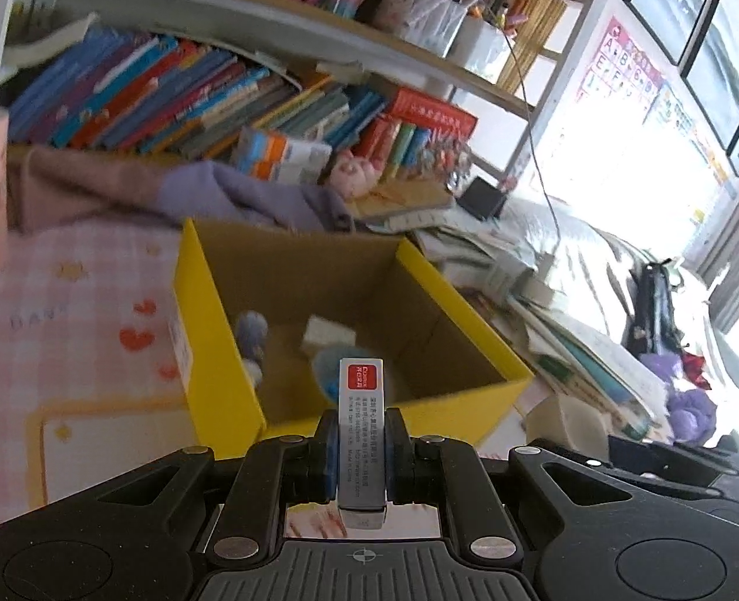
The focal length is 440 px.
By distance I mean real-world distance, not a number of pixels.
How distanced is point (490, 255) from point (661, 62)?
135.1cm

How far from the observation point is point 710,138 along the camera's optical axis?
1.69 metres

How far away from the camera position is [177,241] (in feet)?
1.66

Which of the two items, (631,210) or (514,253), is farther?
(631,210)

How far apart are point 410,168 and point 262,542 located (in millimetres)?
786

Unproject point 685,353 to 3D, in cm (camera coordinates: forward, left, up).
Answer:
(177.9, -159.2, -25.2)

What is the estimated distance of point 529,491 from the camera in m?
0.08

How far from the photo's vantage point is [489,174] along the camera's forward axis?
2.857 ft

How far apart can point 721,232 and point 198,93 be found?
3.65 metres

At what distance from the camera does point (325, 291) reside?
45.3 cm

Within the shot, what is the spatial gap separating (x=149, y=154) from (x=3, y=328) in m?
0.40

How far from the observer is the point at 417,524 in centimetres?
31.4

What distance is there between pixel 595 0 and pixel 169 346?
0.92 m

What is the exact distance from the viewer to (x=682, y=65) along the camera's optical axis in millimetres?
1247

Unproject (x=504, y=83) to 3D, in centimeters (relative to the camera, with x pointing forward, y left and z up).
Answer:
(75.9, -26.5, 42.8)

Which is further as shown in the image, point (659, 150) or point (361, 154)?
point (659, 150)

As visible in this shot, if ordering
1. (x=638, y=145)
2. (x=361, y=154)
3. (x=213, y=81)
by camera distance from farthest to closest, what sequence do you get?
(x=638, y=145), (x=361, y=154), (x=213, y=81)

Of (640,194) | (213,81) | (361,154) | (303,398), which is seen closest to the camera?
(303,398)

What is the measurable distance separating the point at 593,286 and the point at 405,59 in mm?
1009

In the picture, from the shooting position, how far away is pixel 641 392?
0.53 metres

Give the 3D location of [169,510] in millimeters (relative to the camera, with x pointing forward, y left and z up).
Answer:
(65, 35, -36)

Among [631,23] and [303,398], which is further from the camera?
[631,23]

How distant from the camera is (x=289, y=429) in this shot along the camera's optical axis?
0.667 feet
